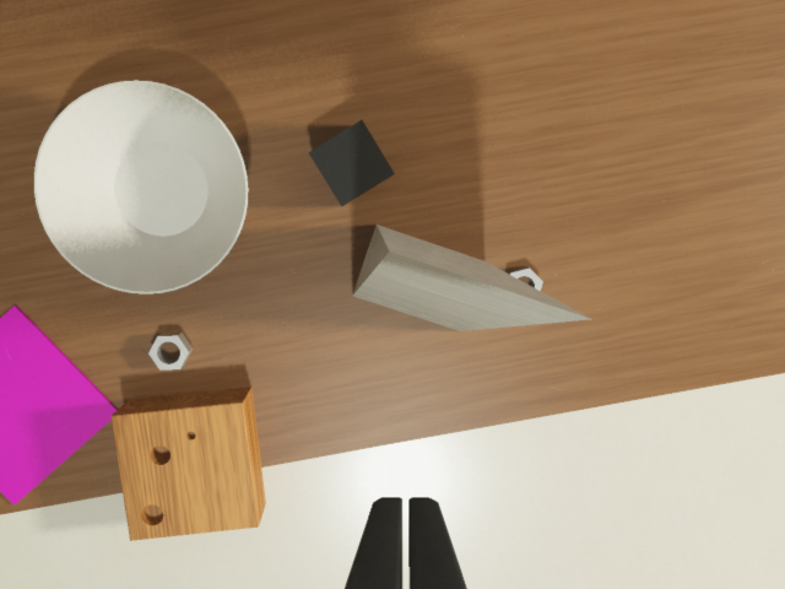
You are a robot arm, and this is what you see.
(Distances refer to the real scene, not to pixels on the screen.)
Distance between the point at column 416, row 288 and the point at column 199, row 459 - 0.180m
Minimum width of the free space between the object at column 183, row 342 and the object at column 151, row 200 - 0.041m
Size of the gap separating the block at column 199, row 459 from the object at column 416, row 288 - 0.079m
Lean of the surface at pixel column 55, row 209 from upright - 36°
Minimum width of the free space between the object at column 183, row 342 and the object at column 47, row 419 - 0.038m
